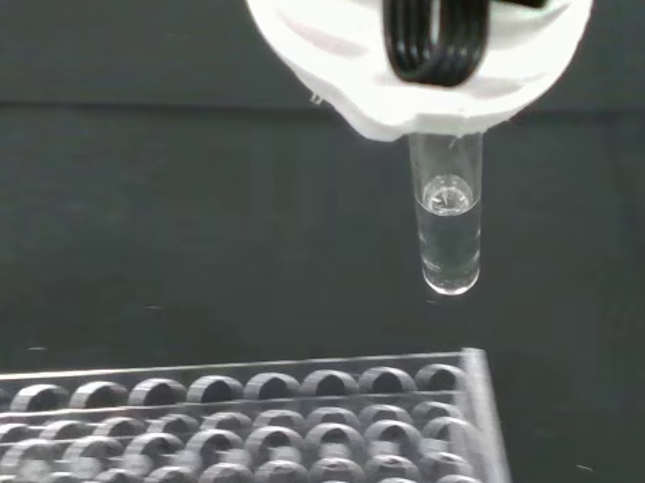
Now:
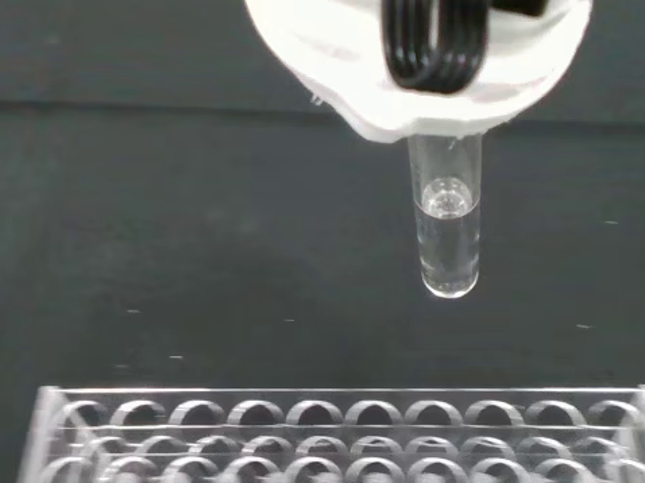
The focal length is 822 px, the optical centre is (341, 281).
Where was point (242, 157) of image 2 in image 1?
[108, 150]
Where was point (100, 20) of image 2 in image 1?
out of view
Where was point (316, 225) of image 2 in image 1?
[181, 215]
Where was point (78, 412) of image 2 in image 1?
out of view
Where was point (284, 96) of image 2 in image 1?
[151, 91]
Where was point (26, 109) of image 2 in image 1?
out of view
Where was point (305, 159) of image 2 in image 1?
[172, 152]
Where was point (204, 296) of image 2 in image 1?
[67, 287]
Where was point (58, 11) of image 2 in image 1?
out of view
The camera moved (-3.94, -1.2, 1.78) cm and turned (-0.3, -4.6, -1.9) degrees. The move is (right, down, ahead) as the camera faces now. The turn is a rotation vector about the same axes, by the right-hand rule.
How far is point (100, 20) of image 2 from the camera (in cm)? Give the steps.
Same point in image 1: out of view, so can't triangulate
Estimated depth ≈ 58.7 cm
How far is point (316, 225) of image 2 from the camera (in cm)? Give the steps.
Same point in image 1: (181, 215)
Lens distortion: small
Corrected for the turn = (181, 215) rotated by (0.3, 4.6, 1.9) degrees = (251, 207)
Shift in x = 251 - 316 = -65 px
Pixels from centre = 251 - 341 = -90 px
Depth = (focal length * move right - pixels from centre * move ahead) / shift = (822 * (-3.94) - (-90) * 1.78) / (-65) = (-3238.68 - (-160.2)) / (-65) = -3078.48 / (-65) = 47.4 cm
